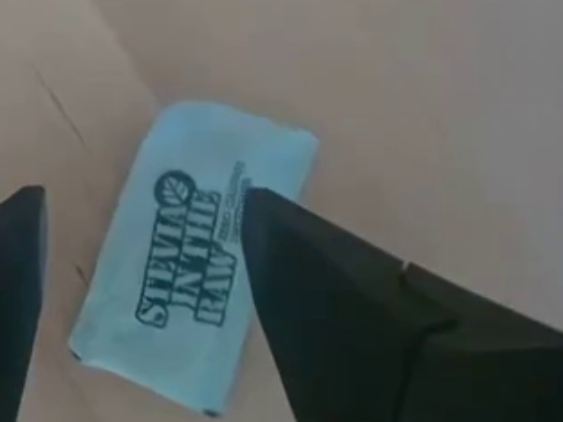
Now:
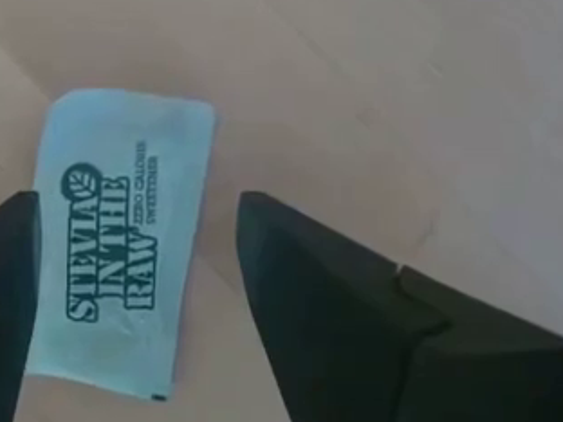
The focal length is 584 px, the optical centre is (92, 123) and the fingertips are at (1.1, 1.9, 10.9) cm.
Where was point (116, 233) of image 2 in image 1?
[199, 245]
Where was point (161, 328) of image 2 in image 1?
[225, 345]
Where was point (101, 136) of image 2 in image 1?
[202, 149]
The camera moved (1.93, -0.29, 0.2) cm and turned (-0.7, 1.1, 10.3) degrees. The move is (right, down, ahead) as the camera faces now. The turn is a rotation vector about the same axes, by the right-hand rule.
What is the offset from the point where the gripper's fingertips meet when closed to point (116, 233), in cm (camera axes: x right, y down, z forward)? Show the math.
In image 1: (199, 245)
Lens distortion: small
Without the rotation = (199, 245) rotated by (0.7, -1.1, -10.3) degrees = (207, 217)
Shift in x = 207 - 116 = 91 px
Pixels from centre = 207 - 92 = 115 px
Depth = (focal length * move right - pixels from centre * move ahead) / shift = (584 * 1.93 - 115 * 0.2) / 91 = (1127.12 - 23) / 91 = 1104.12 / 91 = 12.1 cm
Right of the camera = (x - centre x) * depth / focal length = (116 - 92) * 12.1 / 584 = 0.5 cm
Down from the camera = (y - centre y) * depth / focal length = (233 - 123) * 12.1 / 584 = 2.3 cm
From the fingertips = (right, down, depth) - fingertips = (0.5, 2.3, 12.1) - (1.1, 1.9, 10.9) = (-0.6, 0.4, 1.2) cm
Between the fingers? maybe
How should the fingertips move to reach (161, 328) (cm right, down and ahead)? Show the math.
In image 1: (225, 345)
Lens distortion: small
Without the rotation = (225, 345) rotated by (0.7, -1.1, -10.3) degrees = (249, 310)
Shift in x = 249 - 161 = 88 px
Pixels from centre = 249 - 92 = 157 px
Depth = (focal length * move right - pixels from centre * move ahead) / shift = (584 * 1.93 - 157 * 0.2) / 88 = (1127.12 - 31.4) / 88 = 1095.72 / 88 = 12.5 cm
Right of the camera = (x - centre x) * depth / focal length = (161 - 92) * 12.5 / 584 = 1.5 cm
Down from the camera = (y - centre y) * depth / focal length = (328 - 123) * 12.5 / 584 = 4.4 cm
From the fingertips = (right, down, depth) - fingertips = (1.5, 4.4, 12.5) - (1.1, 1.9, 10.9) = (0.4, 2.5, 1.6) cm
Between the fingers? no
